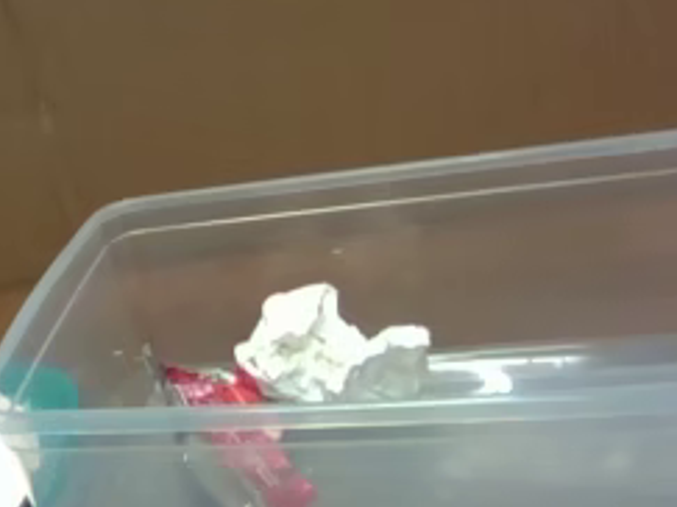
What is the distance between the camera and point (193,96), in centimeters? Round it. 58 cm
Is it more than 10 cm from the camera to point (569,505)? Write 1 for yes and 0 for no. 1
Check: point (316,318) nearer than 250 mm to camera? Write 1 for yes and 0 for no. 0
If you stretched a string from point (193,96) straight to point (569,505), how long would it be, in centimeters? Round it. 38 cm
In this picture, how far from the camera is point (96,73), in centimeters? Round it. 57 cm
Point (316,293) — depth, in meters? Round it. 0.41 m
